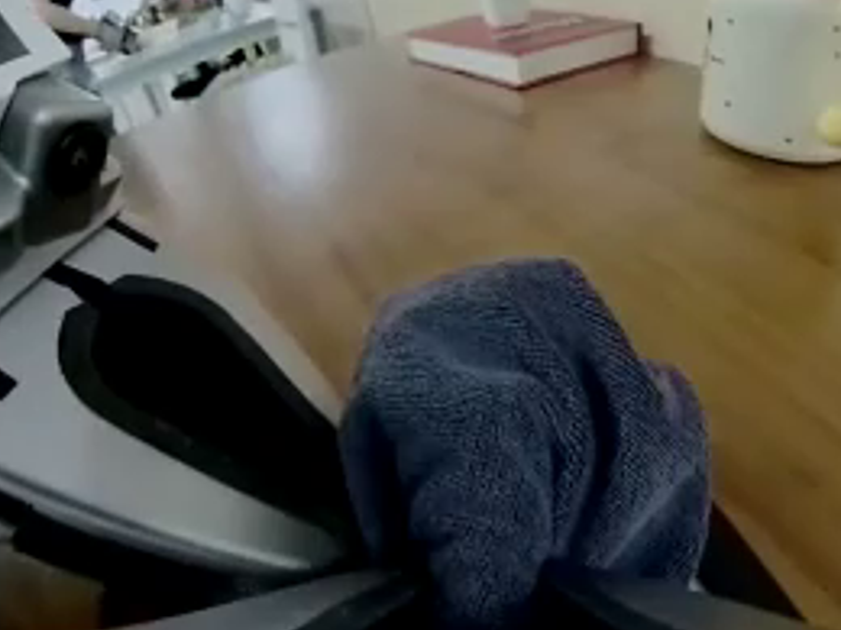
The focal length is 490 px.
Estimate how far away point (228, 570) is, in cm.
8.3
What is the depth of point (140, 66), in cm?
128.9
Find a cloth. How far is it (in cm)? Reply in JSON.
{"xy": [512, 437], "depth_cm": 10.0}
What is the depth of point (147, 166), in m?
0.449
